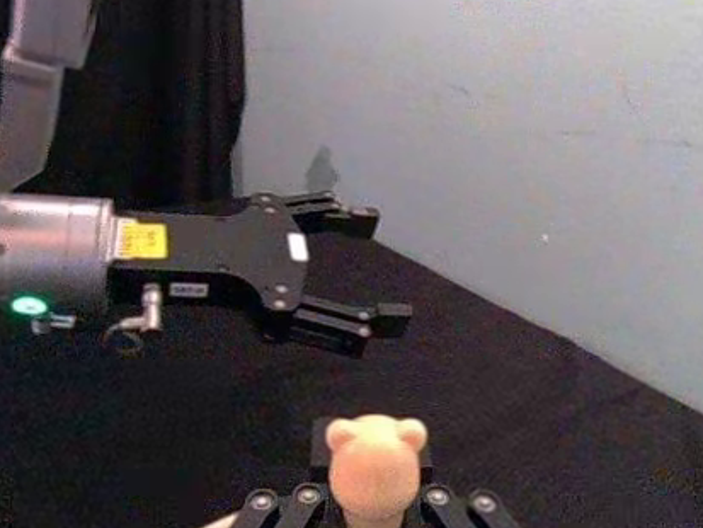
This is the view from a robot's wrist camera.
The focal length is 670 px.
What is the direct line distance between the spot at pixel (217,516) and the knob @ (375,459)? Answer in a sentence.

distance from the spot at pixel (217,516) to the knob @ (375,459) is roughly 25.6 centimetres

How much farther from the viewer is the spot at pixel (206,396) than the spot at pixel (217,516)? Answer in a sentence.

The difference in camera distance, the spot at pixel (206,396) minus the spot at pixel (217,516), is 10.0 centimetres.

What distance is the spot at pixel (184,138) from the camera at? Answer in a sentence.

Relative to the camera, the spot at pixel (184,138) sits at a depth of 93.6 centimetres.

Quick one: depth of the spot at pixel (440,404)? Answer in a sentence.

The distance from the camera to the spot at pixel (440,404) comes out to 46.7 centimetres.

